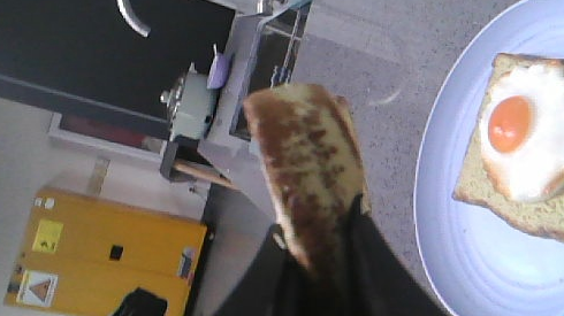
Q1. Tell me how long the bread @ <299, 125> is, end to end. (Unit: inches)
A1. 1.4 inches

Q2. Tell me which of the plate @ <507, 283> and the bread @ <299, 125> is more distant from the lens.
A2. the plate

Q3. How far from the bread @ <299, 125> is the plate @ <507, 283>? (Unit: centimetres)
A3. 31.6 centimetres

